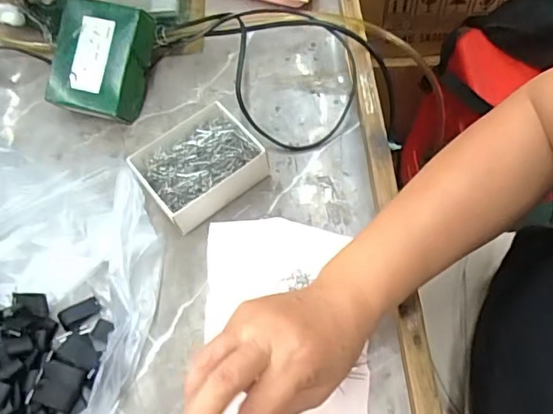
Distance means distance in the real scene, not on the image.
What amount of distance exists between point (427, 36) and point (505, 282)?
610 millimetres

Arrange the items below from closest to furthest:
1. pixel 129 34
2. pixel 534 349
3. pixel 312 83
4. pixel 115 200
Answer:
1. pixel 534 349
2. pixel 115 200
3. pixel 129 34
4. pixel 312 83

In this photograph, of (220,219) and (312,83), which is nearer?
(220,219)

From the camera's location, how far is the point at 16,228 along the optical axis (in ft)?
1.479

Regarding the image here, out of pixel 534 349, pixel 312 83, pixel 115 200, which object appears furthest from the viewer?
pixel 312 83

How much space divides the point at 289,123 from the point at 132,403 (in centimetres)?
29.0

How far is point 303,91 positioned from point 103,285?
27.4 cm

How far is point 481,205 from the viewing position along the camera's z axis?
344 millimetres

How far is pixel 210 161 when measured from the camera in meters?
0.437

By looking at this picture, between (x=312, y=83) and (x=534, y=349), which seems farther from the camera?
(x=312, y=83)

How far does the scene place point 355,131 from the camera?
491 millimetres

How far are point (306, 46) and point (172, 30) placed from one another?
0.143 metres

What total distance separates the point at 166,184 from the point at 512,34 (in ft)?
1.814

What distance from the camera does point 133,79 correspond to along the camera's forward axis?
50.6 centimetres

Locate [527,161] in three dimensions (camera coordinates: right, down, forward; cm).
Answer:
(17.2, -3.1, 34.0)

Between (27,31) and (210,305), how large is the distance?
0.389m

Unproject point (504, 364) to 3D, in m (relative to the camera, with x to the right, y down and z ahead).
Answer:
(0.165, 0.114, 0.360)

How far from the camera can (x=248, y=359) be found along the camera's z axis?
0.881 ft

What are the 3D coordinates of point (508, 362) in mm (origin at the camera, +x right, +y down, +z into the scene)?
(166, 112, 356)

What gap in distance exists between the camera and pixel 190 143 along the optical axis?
0.446m

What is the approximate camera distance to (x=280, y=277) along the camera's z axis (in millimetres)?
427

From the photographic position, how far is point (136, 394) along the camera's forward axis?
15.57 inches
